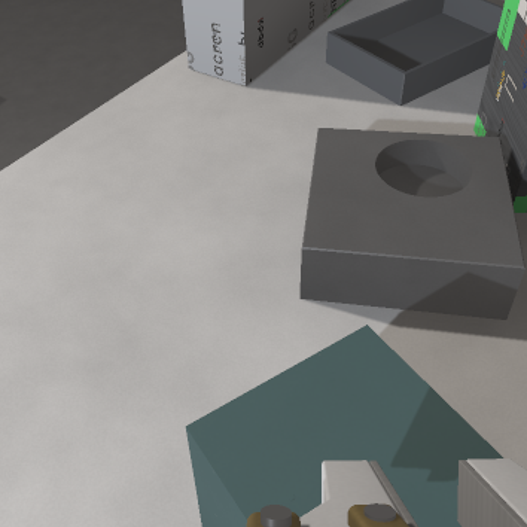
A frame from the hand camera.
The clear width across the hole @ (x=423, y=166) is 3.6 cm.
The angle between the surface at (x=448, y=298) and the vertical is 0°.
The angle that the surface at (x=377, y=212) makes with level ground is 0°.
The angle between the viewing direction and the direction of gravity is 44°.
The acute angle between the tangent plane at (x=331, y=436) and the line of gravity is 90°.
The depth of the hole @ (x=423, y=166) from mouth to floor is 1.3 cm.
